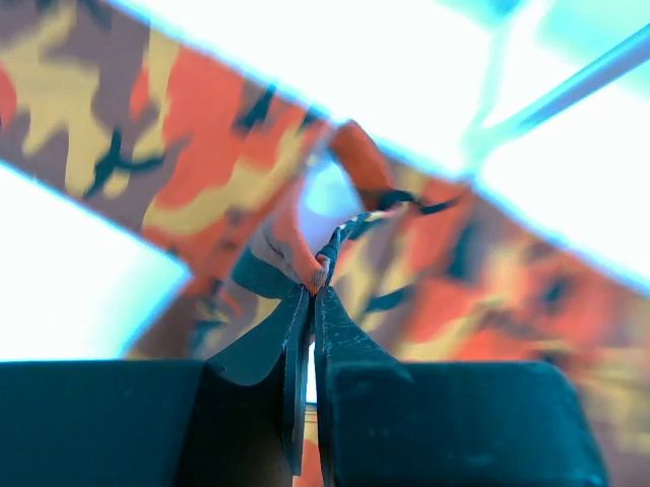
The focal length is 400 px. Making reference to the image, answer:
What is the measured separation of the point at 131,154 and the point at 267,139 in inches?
4.82

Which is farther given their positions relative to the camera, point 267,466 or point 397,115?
point 397,115

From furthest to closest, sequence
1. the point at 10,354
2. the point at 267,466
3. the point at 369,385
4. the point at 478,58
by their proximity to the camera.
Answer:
the point at 478,58 > the point at 10,354 > the point at 267,466 > the point at 369,385

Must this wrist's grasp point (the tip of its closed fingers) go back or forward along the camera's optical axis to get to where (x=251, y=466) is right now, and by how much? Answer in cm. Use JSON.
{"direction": "back", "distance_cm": 9.0}

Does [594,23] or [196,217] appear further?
[594,23]

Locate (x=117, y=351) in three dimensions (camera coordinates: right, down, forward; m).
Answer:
(-0.168, 0.082, 0.315)

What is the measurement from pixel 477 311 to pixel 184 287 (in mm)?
277

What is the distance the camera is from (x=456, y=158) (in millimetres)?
436

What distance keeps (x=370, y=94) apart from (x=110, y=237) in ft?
0.96

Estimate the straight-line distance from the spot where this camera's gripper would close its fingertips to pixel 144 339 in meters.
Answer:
0.23

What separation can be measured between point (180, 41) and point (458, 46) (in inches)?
12.43

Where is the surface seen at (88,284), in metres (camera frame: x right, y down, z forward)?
(-0.194, 0.029, 0.320)

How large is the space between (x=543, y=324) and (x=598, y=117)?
0.29 m

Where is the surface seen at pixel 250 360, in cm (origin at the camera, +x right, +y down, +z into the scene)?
(-1.5, 2.2, 7.9)

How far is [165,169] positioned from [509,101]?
376 mm

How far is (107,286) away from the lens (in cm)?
32.3

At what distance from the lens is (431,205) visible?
0.41 metres

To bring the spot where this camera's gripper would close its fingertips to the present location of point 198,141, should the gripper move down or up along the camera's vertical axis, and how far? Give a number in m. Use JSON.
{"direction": "up", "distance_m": 0.116}

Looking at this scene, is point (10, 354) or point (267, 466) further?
point (10, 354)

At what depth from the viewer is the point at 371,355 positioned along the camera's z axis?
8.1 centimetres

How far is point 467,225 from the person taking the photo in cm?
41.1

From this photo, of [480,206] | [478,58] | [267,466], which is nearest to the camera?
[267,466]

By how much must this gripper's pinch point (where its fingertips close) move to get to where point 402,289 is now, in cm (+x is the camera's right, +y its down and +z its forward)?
(7.7, 2.2, 23.0)

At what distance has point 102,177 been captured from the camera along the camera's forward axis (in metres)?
0.34

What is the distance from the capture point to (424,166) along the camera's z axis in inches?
16.64

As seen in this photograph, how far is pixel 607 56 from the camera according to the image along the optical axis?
30.9cm

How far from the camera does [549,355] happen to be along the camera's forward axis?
1.337 feet
